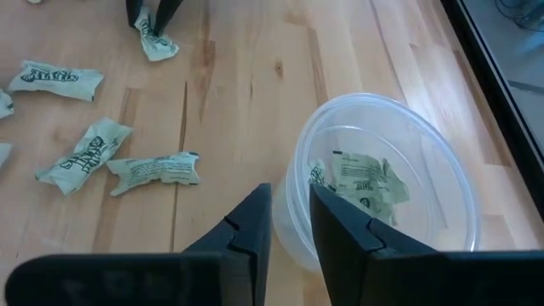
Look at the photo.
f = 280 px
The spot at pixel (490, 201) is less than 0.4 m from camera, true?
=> yes
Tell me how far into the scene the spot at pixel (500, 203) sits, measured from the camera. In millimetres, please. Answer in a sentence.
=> The distance between the lens and the spot at pixel (500, 203) is 273 mm.
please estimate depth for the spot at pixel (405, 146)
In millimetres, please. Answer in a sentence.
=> The spot at pixel (405, 146) has a depth from the camera of 178 mm.
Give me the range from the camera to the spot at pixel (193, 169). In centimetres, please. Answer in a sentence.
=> Measured from the camera, the spot at pixel (193, 169) is 19.0 cm away.
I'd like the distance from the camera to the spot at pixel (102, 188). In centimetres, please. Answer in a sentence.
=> The spot at pixel (102, 188) sits 17.6 cm from the camera.
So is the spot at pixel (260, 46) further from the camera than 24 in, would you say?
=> no
